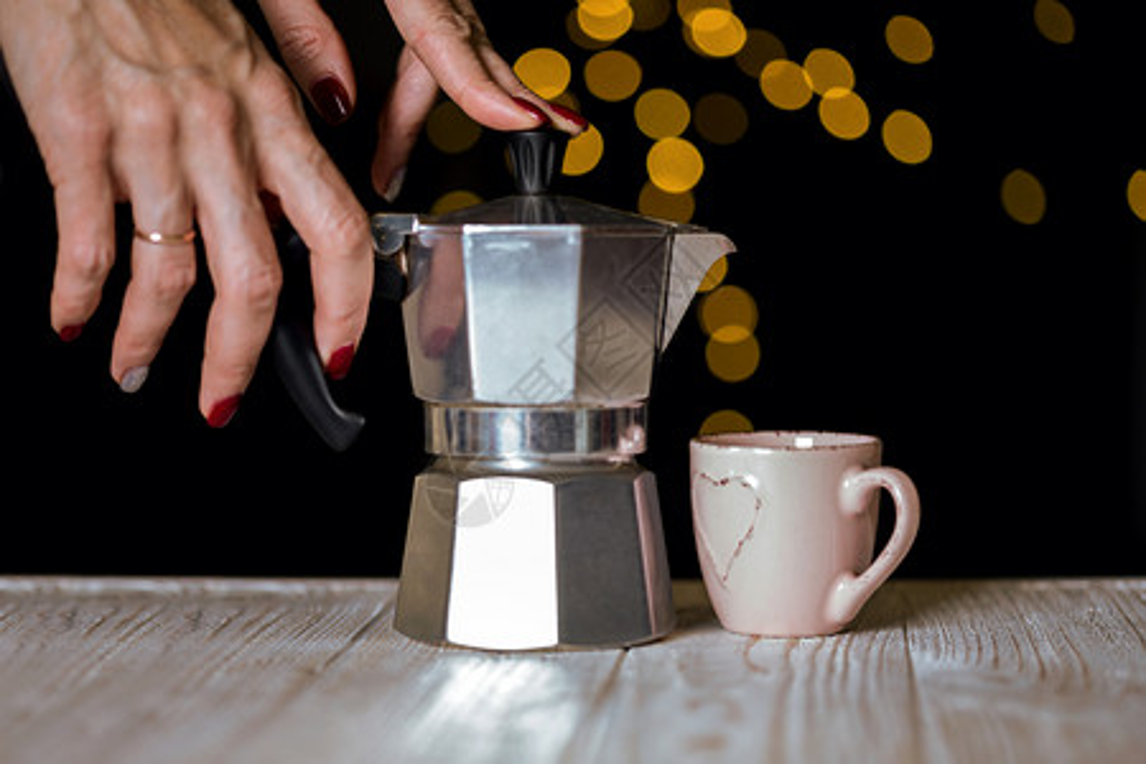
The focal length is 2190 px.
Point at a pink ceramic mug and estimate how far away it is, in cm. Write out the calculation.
Pixel: (795, 528)
Endpoints: (696, 538), (918, 515)
Size in pixels = √((918 - 696)² + (538 - 515)²) = 223 px
True size ≈ 7.2 cm
Distance from the camera = focal length · true size / size in pixels = 2190 · 7.2 / 223 = 70.7 cm
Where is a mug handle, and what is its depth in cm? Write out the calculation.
Pixel: (892, 548)
Endpoints: (841, 627), (895, 469)
Size in pixels = √((895 - 841)² + (627 - 469)²) = 167 px
True size ≈ 5.3 cm
Distance from the camera = focal length · true size / size in pixels = 2190 · 5.3 / 167 = 69.5 cm
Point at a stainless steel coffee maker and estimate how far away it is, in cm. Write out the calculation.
Pixel: (536, 411)
Endpoints: (530, 645), (546, 131)
Size in pixels = √((546 - 530)² + (645 - 131)²) = 514 px
True size ≈ 16.3 cm
Distance from the camera = focal length · true size / size in pixels = 2190 · 16.3 / 514 = 69.4 cm
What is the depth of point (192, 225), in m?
0.679
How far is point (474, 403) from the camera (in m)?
0.694
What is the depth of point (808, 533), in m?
0.699
